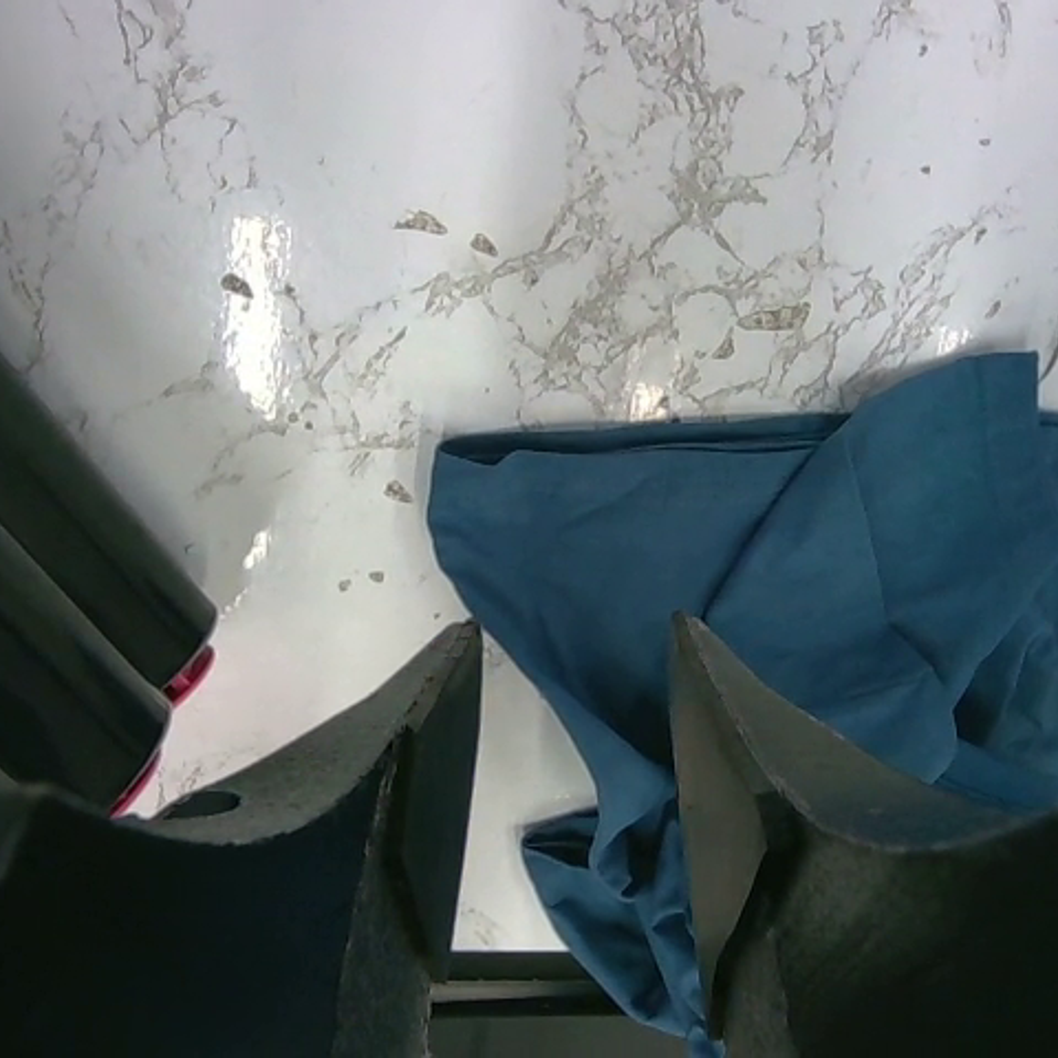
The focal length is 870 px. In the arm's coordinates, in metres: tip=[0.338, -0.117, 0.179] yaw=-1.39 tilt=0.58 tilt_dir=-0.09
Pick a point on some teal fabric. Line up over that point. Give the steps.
Teal fabric: pixel (957, 571)
Going straight down, the gripper lands at: (493, 434)
Gap right in the picture ~ 0.174 m
Gap up in the picture ~ -0.056 m
Picture right, in the arm's axes = (cos(yaw), sin(yaw)) = (cos(-1.39), sin(-1.39)) = (0.180, -0.984)
Picture up, in the arm's axes = (-sin(yaw), cos(yaw)) = (0.984, 0.180)
Move = gap right * picture right + gap up * picture up = 0.174 * (0.180, -0.984) + (-0.056) * (0.984, 0.180) = (-0.024, -0.181) m
Goal = tip + move = (0.338, -0.117) + (-0.024, -0.181) = (0.314, -0.298) m
Length of the move = sqrt((-0.024)**2 + (-0.181)**2) = 0.183 m
Lined up before the move (within 0.02 m)? 0.183 >= 0.02, so no
